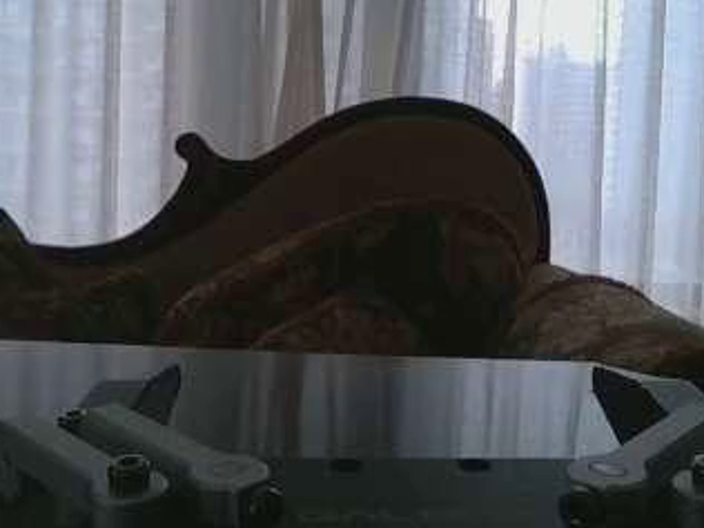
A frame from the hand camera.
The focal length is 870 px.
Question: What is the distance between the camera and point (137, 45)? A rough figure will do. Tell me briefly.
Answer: From where the picture was taken, point (137, 45) is about 2.4 meters away.

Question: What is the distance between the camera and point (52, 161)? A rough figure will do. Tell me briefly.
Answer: From where the picture was taken, point (52, 161) is about 2.4 meters away.

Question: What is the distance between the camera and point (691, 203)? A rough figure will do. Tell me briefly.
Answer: From where the picture was taken, point (691, 203) is about 2.6 meters away.

